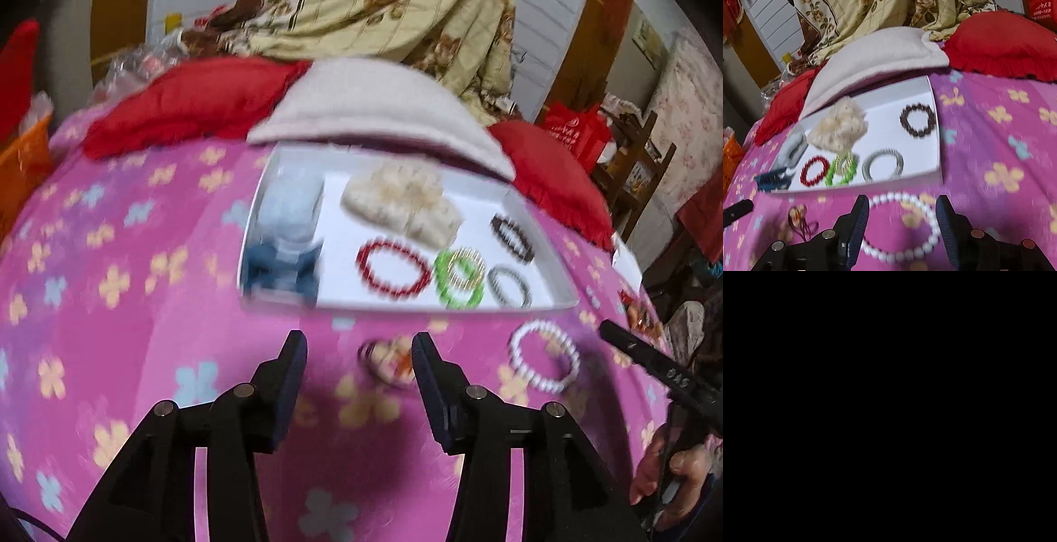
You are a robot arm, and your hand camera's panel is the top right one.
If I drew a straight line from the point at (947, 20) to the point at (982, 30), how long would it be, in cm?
It's about 54.3 cm.
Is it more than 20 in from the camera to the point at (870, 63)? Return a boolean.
False
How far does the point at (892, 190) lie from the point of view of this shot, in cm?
The camera is 19.5 cm from the point at (892, 190).
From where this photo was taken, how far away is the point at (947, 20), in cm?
Around 73.6 cm.
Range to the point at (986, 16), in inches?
That's 13.4 in.
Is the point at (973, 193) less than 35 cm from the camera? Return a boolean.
True
